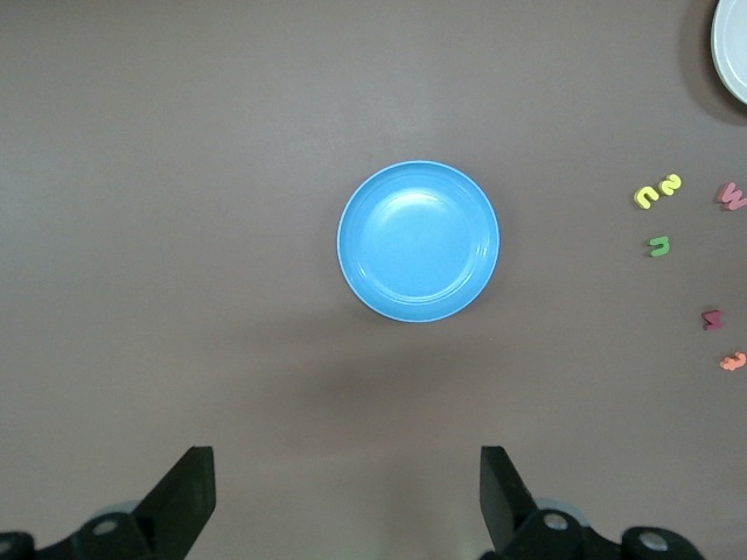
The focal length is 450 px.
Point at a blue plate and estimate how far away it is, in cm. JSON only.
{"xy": [418, 238], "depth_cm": 56.9}
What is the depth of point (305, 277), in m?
0.582
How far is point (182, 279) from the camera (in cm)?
58.0
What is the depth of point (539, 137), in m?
0.556
